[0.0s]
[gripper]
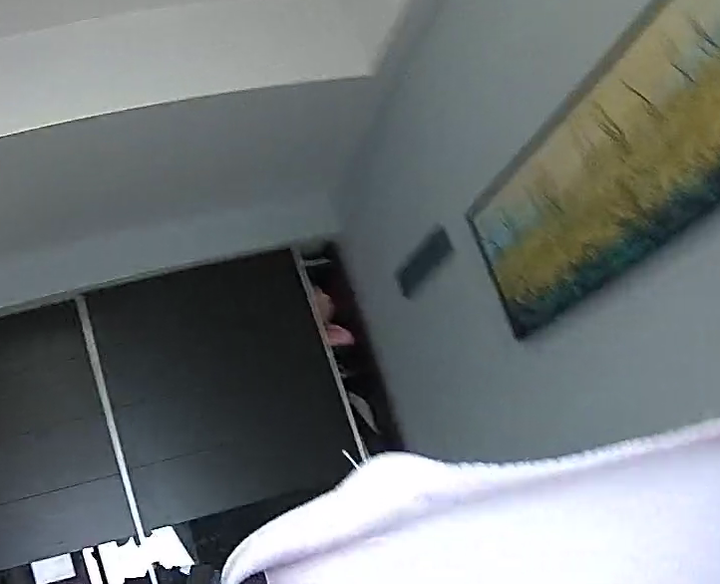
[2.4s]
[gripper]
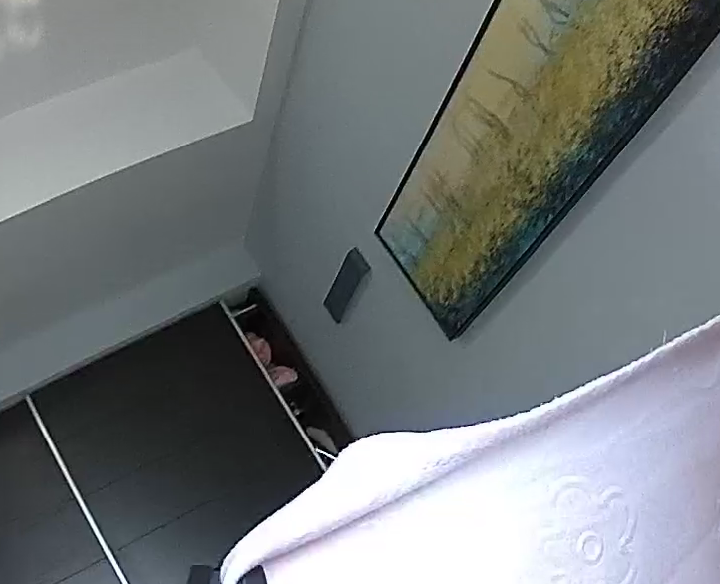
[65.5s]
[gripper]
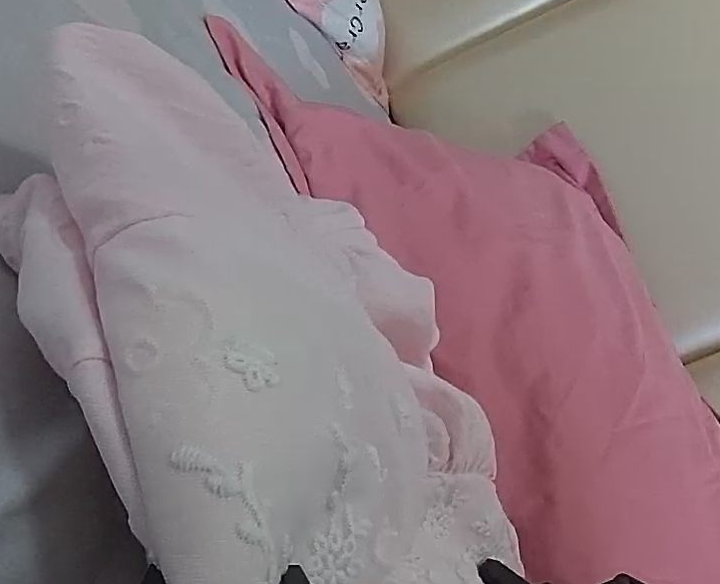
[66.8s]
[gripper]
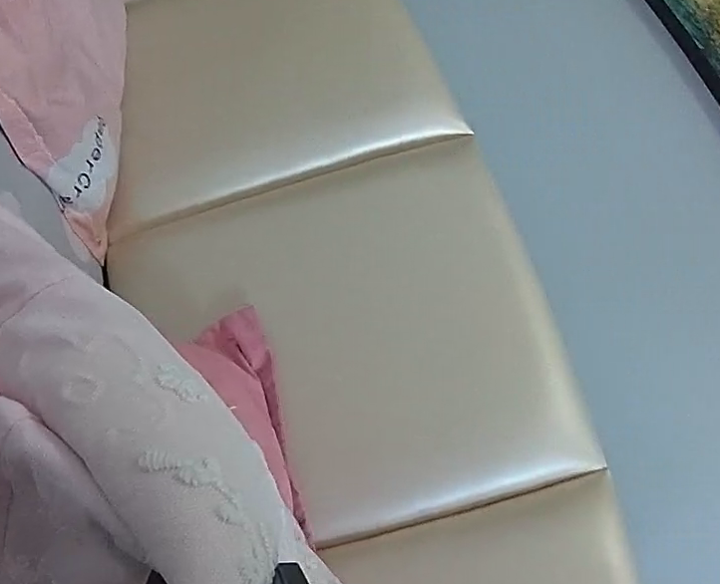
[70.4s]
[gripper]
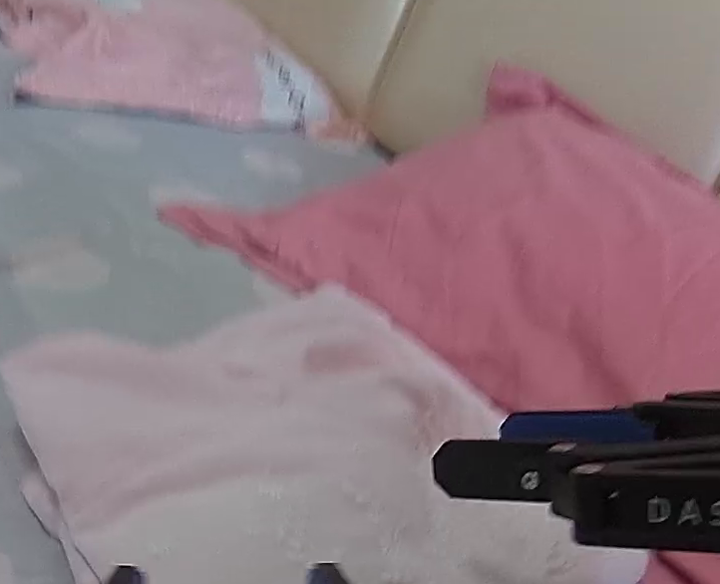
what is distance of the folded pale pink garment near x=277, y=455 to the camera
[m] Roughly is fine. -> 0.3 m
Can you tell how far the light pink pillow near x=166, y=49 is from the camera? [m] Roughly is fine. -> 0.9 m
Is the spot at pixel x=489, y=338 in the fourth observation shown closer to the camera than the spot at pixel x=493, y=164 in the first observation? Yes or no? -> yes
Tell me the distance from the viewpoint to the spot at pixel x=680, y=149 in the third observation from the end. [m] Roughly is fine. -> 0.8 m
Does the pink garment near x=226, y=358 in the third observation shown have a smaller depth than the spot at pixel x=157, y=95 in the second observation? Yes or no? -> yes
